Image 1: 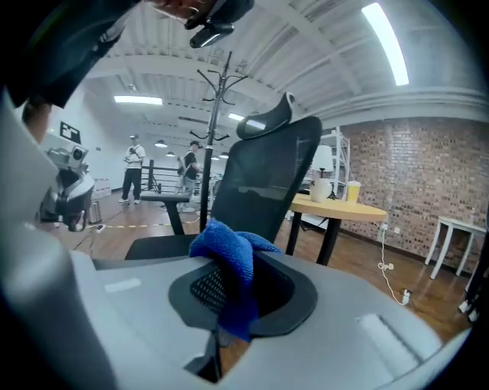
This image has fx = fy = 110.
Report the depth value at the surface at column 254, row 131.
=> around 52.4 centimeters
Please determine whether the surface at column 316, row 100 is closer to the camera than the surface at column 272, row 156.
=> nope
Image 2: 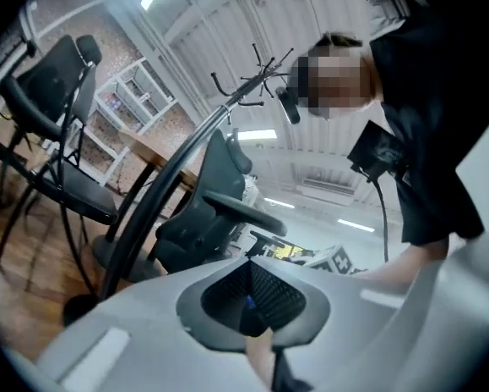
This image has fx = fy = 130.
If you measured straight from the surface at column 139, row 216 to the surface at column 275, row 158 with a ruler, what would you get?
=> around 337.4 centimeters
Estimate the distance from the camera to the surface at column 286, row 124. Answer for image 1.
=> around 36.2 centimeters
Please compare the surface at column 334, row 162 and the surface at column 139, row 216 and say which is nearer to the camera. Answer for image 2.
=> the surface at column 139, row 216
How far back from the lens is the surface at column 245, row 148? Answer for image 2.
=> around 367.1 centimeters
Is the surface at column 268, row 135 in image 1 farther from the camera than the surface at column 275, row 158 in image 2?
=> nope
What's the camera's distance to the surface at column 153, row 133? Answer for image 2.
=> around 212.0 centimeters
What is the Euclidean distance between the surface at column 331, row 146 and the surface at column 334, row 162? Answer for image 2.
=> around 40.4 centimeters
